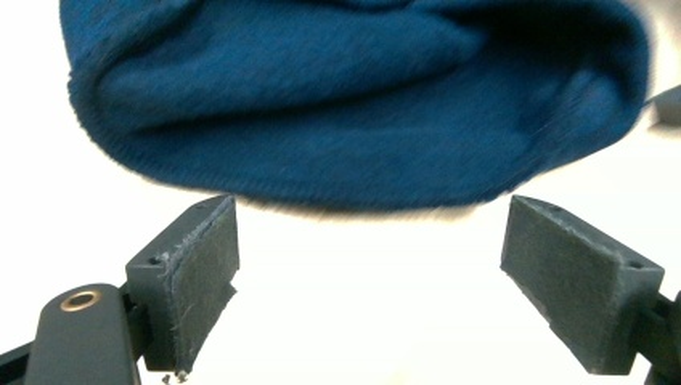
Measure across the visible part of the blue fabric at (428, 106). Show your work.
Actual size ≈ 23.1 cm
Endpoints: (73, 106), (641, 106)
Size in pixels = 641 − 73 = 568 px
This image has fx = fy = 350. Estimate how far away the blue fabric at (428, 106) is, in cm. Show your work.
Distance from the camera = focal length × actual size / size in pixels = 350 × 23.1 / 568 = 14.2 cm
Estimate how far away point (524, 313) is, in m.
0.119
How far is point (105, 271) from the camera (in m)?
0.127
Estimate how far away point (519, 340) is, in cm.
11.5
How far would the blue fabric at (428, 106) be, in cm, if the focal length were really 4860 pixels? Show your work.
Distance from the camera = focal length × actual size / size in pixels = 4860 × 23.1 / 568 = 197.7 cm
